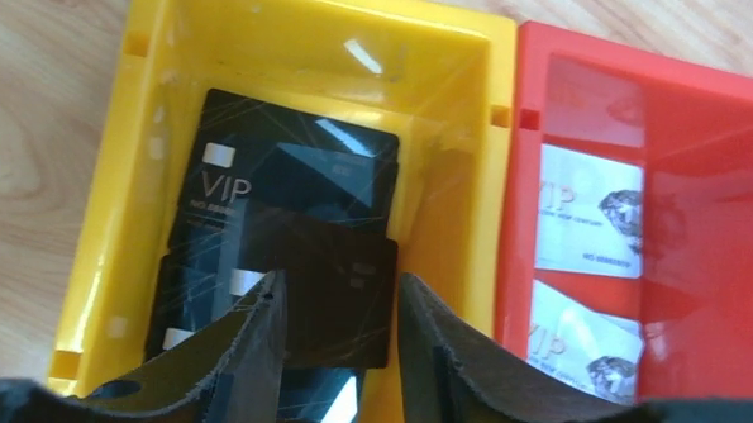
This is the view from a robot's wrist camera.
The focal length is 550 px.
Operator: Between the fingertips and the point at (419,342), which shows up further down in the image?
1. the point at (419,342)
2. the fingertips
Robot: 1. the point at (419,342)
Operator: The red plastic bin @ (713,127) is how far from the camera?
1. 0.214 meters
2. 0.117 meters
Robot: 1. 0.214 meters
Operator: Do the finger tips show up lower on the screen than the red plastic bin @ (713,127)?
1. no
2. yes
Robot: 2. yes
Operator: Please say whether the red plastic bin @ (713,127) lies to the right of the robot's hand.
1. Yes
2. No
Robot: 1. Yes
